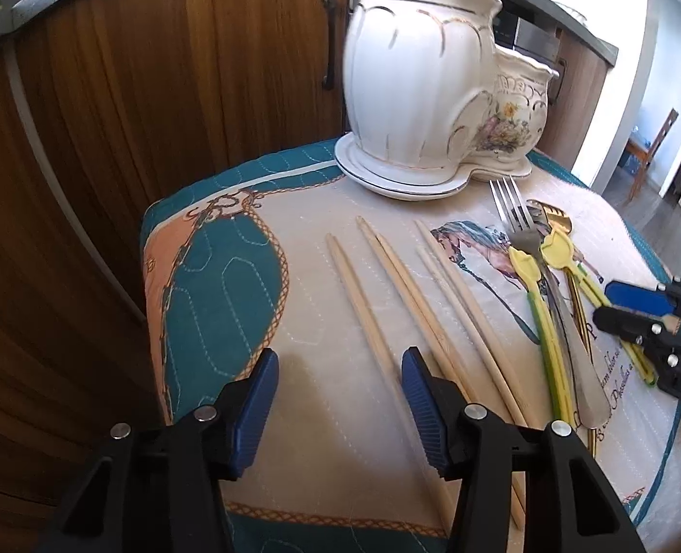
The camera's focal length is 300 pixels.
The silver fork located at (512, 203) has a depth from the camera of 194 millimeters.
The quilted cloth located at (224, 275) has a depth from the camera of 152 millimeters.
Pixel (135, 331) has a depth from the camera of 488 millimeters.
Pixel (503, 265) has a depth from the camera of 171 millimeters.
Pixel (492, 377) has a depth from the camera of 125 millimeters.
Pixel (537, 205) has a depth from the camera of 207 millimeters.
The distance between the camera and pixel (533, 273) comes out to 163 millimeters.
